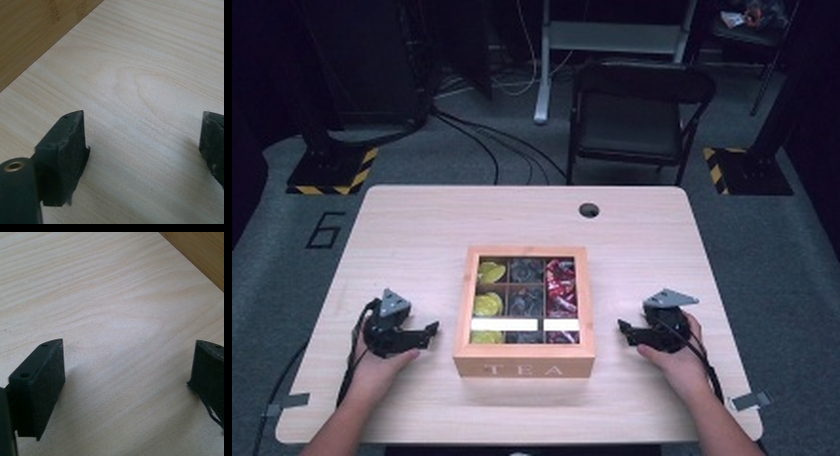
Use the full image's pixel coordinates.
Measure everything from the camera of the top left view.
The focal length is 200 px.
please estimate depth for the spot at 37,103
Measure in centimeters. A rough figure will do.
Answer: 13 cm
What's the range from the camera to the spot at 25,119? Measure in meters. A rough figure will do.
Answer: 0.12 m
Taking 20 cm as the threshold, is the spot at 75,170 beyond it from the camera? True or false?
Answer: false
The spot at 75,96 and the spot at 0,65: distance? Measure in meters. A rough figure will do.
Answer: 0.05 m
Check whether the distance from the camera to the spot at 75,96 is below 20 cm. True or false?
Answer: true
